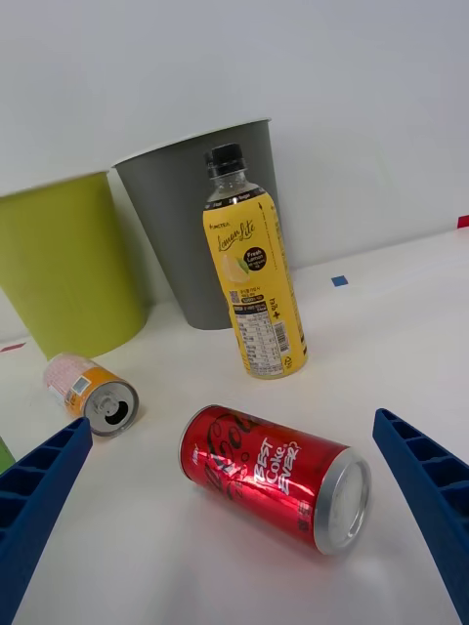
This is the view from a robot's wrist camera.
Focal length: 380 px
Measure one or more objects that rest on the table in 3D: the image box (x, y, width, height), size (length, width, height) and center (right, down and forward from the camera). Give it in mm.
red coke can: [179, 405, 191, 150], [104, 43, 54], [18, 96, 219] mm

